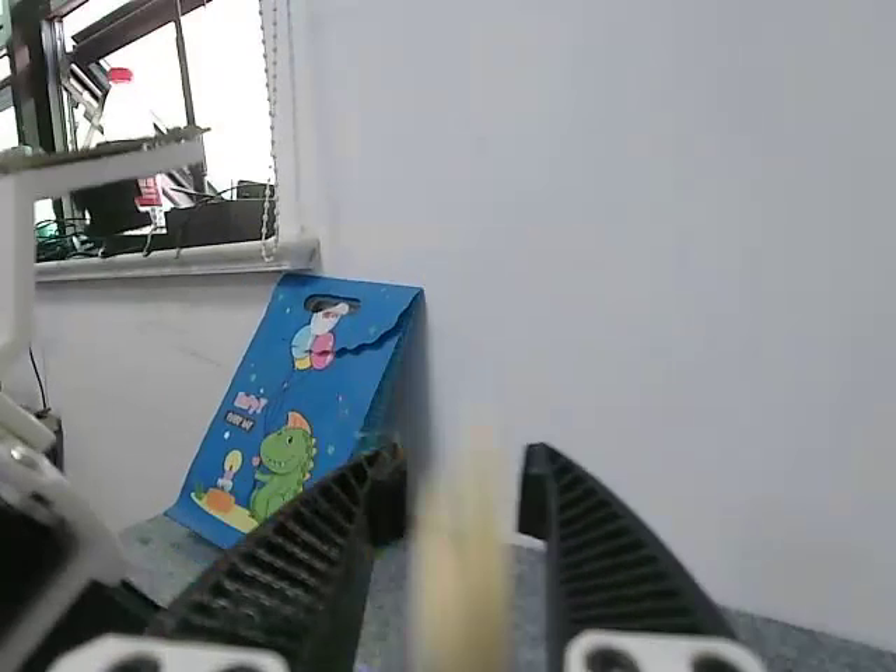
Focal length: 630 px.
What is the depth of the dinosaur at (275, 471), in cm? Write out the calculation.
True span ≈ 7.8 cm
Edges: (250, 498), (310, 435)
Span in the image = √((310 - 250)² + (498 - 435)²) = 87 px
Depth = focal length × true span / span in the image = 630 × 7.8 / 87 = 56.5 cm
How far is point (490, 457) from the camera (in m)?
0.544
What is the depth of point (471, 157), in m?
0.520
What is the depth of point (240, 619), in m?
0.078
